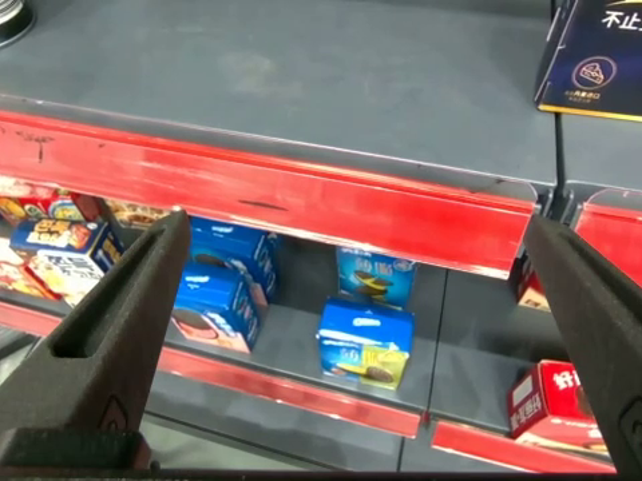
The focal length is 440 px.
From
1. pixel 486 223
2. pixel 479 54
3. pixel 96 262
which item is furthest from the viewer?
pixel 96 262

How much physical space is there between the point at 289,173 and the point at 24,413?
16.8 cm

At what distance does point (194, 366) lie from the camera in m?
0.637

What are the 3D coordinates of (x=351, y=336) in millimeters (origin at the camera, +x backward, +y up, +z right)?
(-481, -105, 33)

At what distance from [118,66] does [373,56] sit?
15.6cm

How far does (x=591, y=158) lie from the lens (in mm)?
203

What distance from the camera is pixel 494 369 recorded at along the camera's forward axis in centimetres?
57.7

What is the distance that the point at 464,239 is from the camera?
21.7 centimetres

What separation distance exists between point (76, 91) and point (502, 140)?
0.238 metres

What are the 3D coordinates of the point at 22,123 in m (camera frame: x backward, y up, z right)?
(-0.246, 0.066, -0.168)

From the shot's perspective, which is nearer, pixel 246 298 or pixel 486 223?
pixel 486 223

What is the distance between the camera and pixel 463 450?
576 mm

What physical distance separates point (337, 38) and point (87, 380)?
0.837 ft

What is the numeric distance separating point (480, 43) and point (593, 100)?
80mm

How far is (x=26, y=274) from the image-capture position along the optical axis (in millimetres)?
620

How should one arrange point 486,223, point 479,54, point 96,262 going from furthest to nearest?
point 96,262, point 479,54, point 486,223

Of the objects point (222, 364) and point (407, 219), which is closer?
point (407, 219)

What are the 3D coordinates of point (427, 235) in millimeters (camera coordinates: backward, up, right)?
(-222, 2, 54)

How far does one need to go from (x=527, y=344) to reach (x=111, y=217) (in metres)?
0.662

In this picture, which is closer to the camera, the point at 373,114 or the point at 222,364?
the point at 373,114

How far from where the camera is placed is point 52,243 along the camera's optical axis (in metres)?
0.557

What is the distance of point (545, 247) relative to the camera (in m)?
0.111

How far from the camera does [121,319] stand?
3.29 inches
